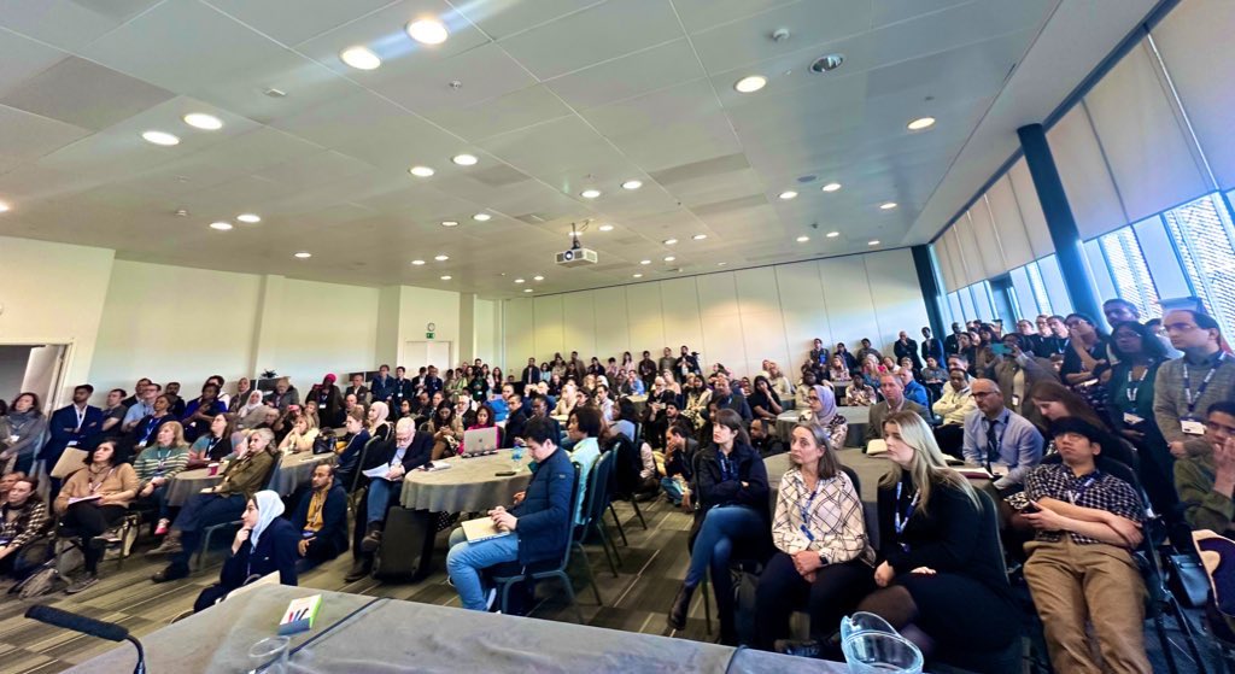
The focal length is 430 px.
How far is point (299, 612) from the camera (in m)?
1.279
